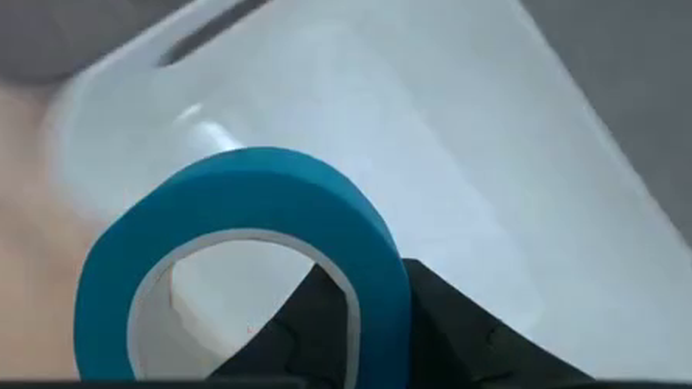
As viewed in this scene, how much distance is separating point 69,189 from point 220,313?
3.02 inches

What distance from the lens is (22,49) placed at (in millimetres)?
189

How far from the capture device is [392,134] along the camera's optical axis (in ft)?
0.75

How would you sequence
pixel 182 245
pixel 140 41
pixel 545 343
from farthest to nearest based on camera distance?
1. pixel 545 343
2. pixel 140 41
3. pixel 182 245

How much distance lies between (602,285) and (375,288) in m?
0.16

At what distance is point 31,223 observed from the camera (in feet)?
0.61

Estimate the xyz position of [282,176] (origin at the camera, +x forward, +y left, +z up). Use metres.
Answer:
(0.085, 0.011, 0.003)

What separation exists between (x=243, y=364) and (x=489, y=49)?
14.5 centimetres

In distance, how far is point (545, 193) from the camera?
0.20 m

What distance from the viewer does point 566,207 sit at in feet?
0.65

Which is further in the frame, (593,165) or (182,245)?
(593,165)

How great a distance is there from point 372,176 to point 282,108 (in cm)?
5.0

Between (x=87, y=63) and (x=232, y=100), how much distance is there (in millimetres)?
58

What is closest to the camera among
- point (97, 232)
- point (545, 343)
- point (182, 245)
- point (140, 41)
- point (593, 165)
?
point (182, 245)

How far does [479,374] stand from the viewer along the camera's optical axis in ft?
0.20

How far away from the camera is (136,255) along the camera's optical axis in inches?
3.35

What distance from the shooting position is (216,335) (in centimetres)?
20.1

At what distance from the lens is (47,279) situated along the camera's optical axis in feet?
0.61

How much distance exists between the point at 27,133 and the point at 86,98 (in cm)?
8.5

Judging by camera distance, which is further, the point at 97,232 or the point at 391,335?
the point at 97,232

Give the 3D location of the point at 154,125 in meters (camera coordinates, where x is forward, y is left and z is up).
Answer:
(0.192, 0.074, 0.027)

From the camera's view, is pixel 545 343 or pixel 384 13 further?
pixel 545 343

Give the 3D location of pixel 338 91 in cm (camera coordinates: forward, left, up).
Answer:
(22.3, 0.4, 4.5)
